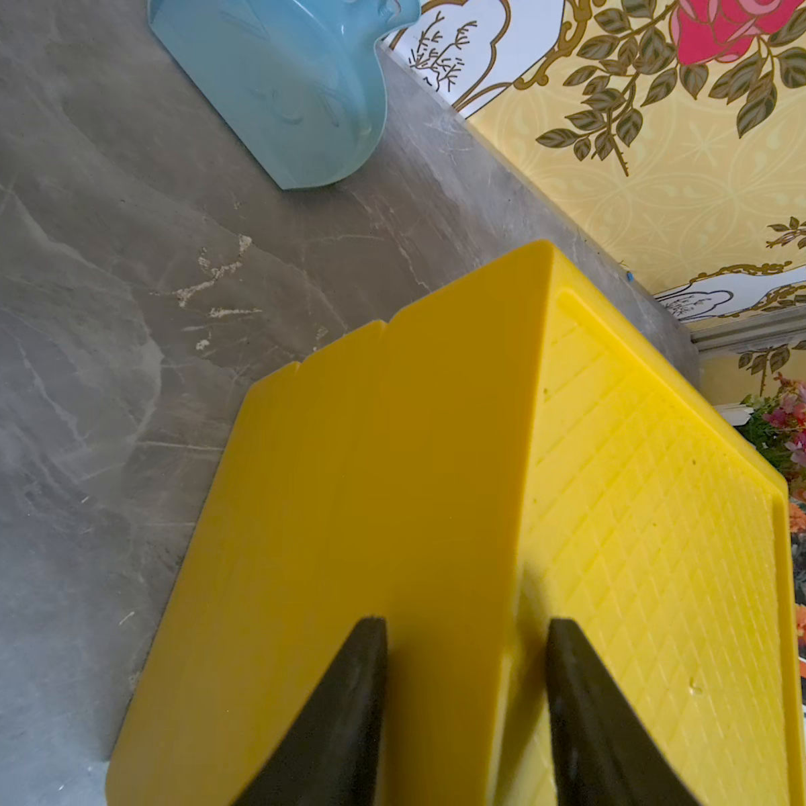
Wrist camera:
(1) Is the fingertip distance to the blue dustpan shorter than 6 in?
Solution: Nope
